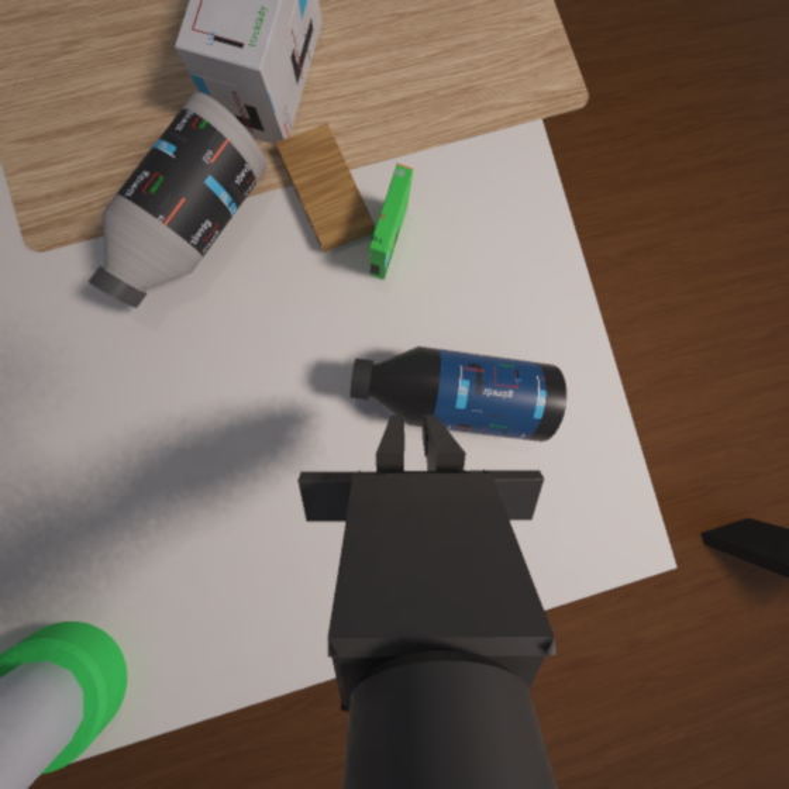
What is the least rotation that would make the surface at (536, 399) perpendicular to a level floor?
87 degrees
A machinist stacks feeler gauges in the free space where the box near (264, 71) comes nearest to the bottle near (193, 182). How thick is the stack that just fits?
15 mm
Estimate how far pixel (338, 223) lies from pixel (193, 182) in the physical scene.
101 mm
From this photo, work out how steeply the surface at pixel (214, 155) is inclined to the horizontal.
39 degrees
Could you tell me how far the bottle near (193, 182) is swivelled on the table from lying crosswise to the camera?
58 degrees
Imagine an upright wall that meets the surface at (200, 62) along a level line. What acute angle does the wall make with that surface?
0 degrees
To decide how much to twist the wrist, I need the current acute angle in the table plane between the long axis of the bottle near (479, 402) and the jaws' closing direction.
8 degrees
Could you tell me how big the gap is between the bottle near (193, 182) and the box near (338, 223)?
15 mm
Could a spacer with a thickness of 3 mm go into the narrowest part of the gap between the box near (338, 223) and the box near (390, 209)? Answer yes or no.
yes
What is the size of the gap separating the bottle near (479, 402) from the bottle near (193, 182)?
142 mm
